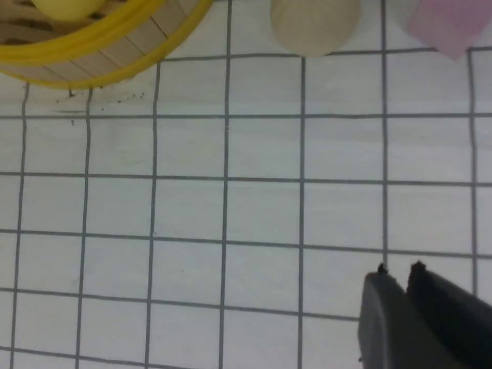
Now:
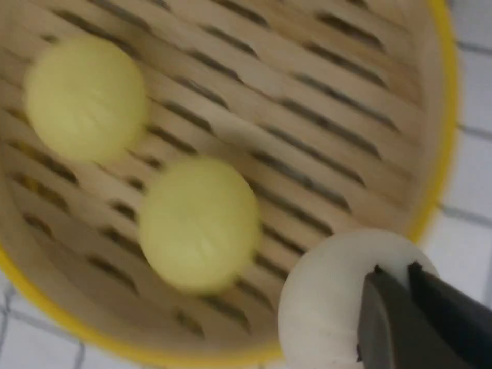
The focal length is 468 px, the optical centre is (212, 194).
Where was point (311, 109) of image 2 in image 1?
out of view
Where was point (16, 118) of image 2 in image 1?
out of view
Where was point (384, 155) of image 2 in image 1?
out of view
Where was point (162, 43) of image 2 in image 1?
out of view
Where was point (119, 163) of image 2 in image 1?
out of view
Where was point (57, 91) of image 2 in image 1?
out of view
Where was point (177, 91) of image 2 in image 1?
out of view
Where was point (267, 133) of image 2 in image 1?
out of view
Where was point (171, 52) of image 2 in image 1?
out of view
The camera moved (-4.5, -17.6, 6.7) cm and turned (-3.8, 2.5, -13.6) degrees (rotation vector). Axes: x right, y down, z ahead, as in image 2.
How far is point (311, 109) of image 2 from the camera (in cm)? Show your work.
Match in image 1: out of view, so can't triangulate
Depth by eye ≈ 22.5 cm
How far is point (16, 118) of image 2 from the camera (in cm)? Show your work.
Match in image 1: out of view, so can't triangulate
Depth by eye ≈ 24.8 cm
